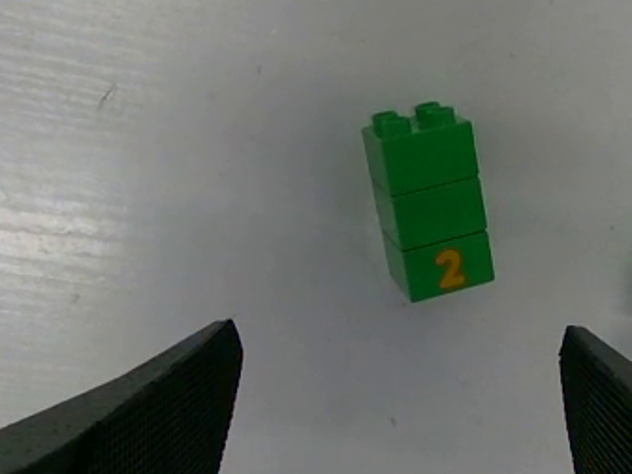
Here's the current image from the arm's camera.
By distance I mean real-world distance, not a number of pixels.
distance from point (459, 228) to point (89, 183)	0.125 meters
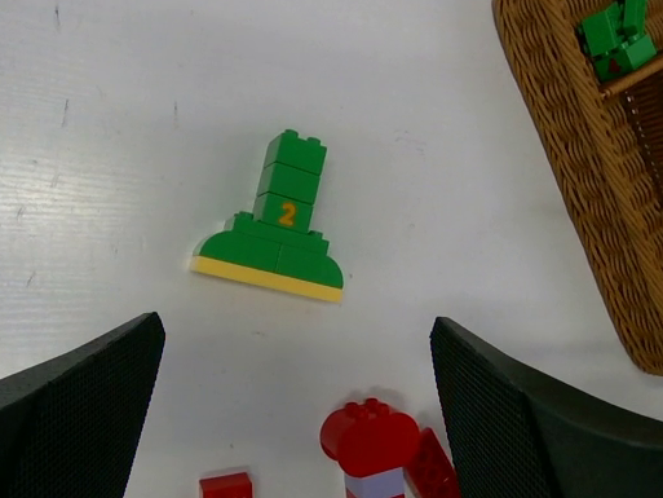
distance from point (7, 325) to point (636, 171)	0.515 meters
